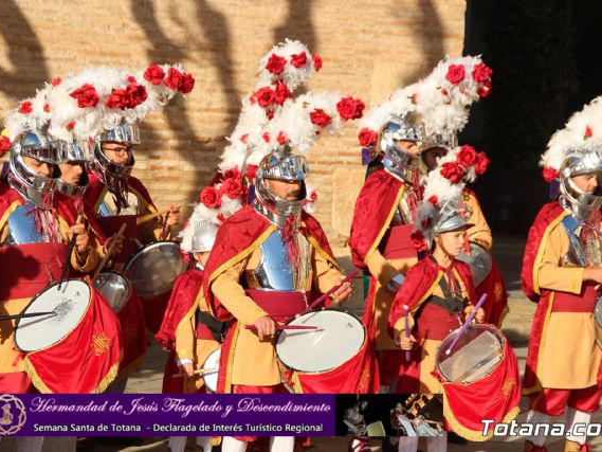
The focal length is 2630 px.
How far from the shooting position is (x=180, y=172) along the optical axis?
961 inches

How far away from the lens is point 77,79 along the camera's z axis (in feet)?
52.6

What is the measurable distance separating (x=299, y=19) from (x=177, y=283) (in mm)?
10193

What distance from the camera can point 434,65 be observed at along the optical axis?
2622cm

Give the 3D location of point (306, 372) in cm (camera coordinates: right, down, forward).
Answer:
(3, 70, 1263)

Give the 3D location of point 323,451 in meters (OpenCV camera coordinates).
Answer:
(0.14, 1.38, 16.11)

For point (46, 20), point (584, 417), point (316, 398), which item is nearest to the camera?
point (316, 398)

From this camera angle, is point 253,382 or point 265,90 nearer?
point 253,382

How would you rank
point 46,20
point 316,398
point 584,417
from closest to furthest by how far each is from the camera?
point 316,398 → point 584,417 → point 46,20

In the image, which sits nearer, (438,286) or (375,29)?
(438,286)

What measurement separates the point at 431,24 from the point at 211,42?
9.10 feet

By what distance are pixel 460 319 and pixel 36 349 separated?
7.68 ft

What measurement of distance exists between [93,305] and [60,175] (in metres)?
1.16

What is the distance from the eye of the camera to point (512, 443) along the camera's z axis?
1668 cm

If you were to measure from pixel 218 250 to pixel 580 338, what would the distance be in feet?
8.67

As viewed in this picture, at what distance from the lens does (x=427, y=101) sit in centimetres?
1724

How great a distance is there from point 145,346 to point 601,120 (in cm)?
305

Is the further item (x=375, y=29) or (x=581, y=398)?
(x=375, y=29)

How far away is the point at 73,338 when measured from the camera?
514 inches

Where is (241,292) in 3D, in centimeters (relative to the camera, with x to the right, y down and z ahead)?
(-29, 33, 1310)

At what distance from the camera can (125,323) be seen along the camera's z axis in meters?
15.5

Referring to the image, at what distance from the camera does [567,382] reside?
14.9 meters

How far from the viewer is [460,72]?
670 inches
